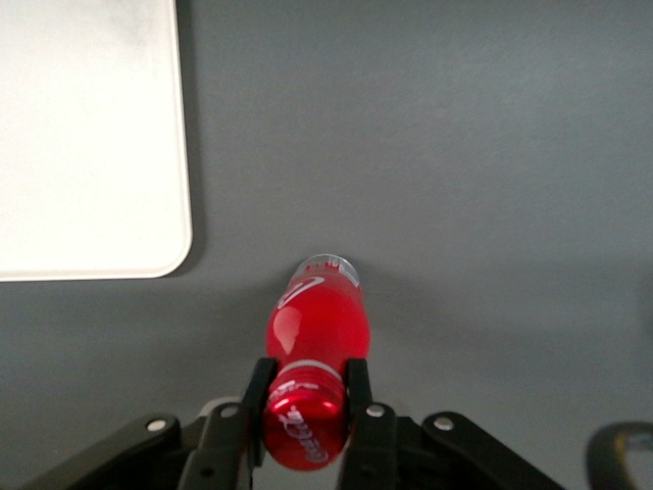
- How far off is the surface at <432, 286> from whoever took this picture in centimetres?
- ~32.1 centimetres
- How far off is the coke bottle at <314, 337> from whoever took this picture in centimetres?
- ~15.6 centimetres
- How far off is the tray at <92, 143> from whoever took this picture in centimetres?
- ~29.9 centimetres
